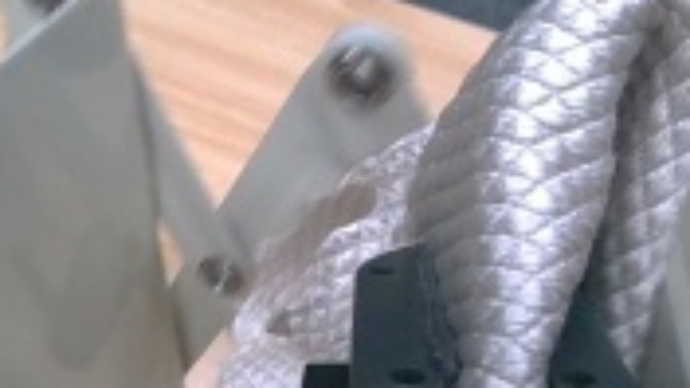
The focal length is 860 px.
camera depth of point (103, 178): 138 millimetres
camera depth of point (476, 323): 84 millimetres
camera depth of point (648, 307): 93 millimetres
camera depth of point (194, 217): 144 millimetres
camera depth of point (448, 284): 91 millimetres
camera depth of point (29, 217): 125 millimetres
